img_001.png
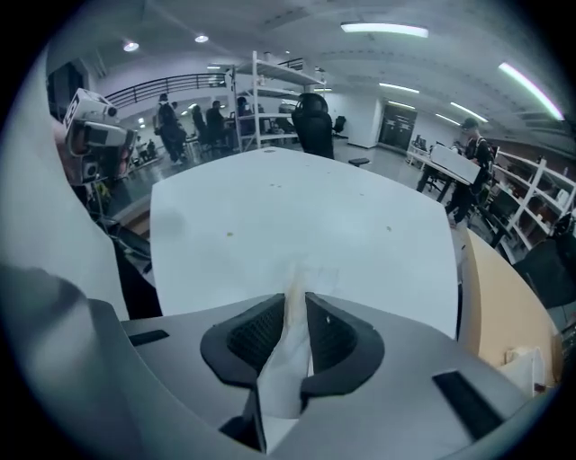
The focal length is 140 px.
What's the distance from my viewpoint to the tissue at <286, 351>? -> about 10.0 cm
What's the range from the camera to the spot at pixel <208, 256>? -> about 15.7 cm
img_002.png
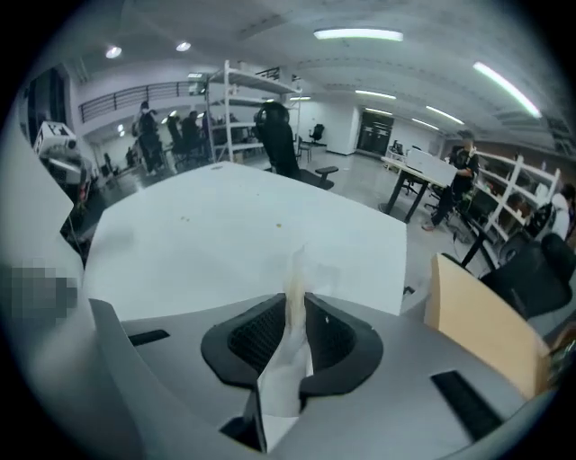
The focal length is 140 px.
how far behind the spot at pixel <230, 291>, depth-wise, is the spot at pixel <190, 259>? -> about 2.7 cm
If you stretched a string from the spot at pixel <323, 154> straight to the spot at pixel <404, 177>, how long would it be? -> about 453.2 cm
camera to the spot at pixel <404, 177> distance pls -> about 141.8 cm
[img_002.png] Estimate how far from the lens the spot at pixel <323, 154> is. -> about 520.9 cm
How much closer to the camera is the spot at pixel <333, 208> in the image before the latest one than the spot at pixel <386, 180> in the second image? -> 306.1 cm
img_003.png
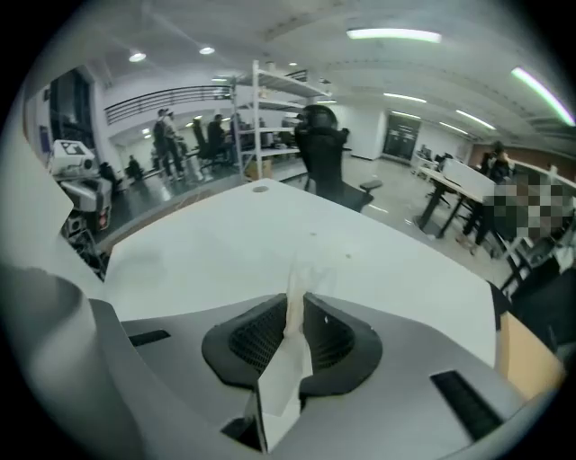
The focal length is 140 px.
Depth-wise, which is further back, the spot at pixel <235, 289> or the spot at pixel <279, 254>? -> the spot at pixel <279, 254>
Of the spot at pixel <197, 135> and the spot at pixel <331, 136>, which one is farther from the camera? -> the spot at pixel <197, 135>
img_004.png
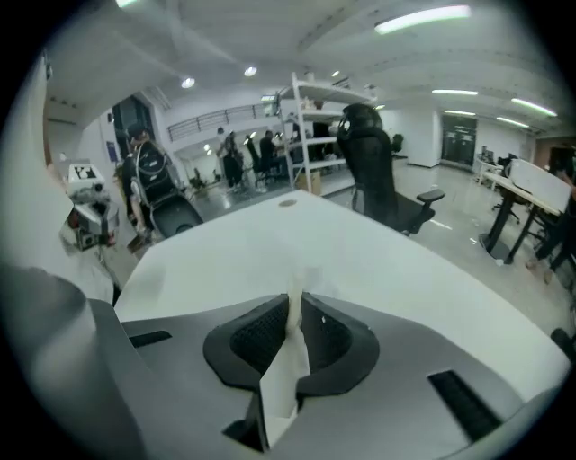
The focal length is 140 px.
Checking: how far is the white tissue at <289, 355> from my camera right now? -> about 10.0 cm
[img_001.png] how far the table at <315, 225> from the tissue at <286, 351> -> about 16.4 cm
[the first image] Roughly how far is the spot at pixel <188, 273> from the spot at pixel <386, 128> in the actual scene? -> about 752.1 cm
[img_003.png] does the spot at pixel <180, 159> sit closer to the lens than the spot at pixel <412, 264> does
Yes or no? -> no
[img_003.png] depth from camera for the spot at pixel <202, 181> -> about 221.0 cm
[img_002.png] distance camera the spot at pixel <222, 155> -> about 201.9 cm
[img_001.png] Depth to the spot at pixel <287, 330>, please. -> about 10.9 cm
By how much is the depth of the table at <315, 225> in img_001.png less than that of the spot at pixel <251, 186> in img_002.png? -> 16.5 cm
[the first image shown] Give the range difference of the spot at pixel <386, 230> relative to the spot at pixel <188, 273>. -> about 6.1 cm
